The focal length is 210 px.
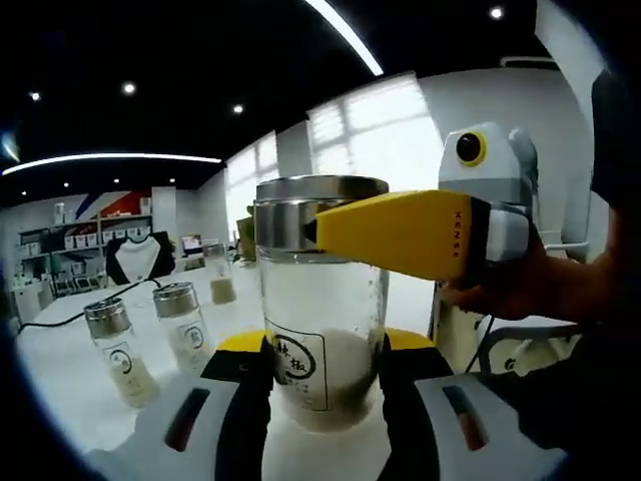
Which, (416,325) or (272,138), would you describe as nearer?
(416,325)

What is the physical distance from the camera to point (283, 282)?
0.231 ft

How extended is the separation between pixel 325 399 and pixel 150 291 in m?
0.74

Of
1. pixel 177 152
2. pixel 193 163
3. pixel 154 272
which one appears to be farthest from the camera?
pixel 193 163

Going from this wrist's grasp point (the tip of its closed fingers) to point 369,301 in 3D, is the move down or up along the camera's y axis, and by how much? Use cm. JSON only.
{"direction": "up", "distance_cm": 2.8}

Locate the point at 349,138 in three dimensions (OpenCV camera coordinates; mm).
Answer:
(276, -1268, 2454)

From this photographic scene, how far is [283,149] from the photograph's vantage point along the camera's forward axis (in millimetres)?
3010

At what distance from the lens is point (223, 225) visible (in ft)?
13.52

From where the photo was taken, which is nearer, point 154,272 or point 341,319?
point 341,319

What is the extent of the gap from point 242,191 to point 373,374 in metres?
4.05

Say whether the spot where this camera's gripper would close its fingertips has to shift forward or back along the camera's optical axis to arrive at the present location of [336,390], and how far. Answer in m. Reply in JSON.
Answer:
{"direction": "back", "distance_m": 0.053}

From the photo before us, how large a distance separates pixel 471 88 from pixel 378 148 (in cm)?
145.9

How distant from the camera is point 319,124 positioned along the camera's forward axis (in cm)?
264.9

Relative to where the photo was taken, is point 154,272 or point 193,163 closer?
point 154,272

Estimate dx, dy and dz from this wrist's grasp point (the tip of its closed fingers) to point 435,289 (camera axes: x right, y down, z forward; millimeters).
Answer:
(182, 33, 186)

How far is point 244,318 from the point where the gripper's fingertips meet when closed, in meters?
0.23

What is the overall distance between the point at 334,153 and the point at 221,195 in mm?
2806

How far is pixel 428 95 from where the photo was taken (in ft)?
6.03

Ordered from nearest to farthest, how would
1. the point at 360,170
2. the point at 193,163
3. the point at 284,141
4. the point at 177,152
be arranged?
1. the point at 360,170
2. the point at 284,141
3. the point at 177,152
4. the point at 193,163

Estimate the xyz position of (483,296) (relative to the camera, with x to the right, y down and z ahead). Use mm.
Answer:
(106, 39, 111)

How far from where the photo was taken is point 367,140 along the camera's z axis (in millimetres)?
2336

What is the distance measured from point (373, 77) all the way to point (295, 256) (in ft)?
9.96

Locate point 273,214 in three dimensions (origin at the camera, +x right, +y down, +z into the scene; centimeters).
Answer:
(-1.7, -0.8, 6.6)

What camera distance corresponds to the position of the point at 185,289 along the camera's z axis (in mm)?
151

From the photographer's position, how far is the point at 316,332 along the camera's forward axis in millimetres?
70

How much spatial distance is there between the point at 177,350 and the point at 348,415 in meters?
0.16

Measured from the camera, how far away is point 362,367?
0.07 metres
